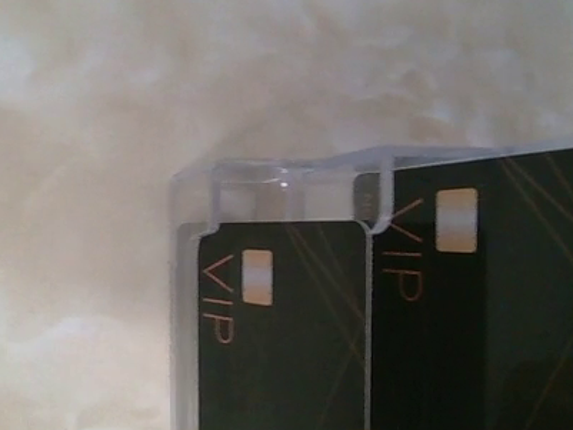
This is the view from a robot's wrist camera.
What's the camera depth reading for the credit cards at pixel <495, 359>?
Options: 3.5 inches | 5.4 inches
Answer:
3.5 inches
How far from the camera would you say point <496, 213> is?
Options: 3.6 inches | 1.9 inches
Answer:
3.6 inches
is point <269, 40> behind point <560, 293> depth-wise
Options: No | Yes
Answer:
Yes
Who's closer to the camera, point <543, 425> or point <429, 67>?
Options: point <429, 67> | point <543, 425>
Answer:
point <543, 425>
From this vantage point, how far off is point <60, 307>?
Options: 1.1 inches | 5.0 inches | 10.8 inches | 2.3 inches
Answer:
5.0 inches
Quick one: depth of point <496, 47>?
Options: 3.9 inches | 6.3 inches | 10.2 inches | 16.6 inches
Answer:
6.3 inches
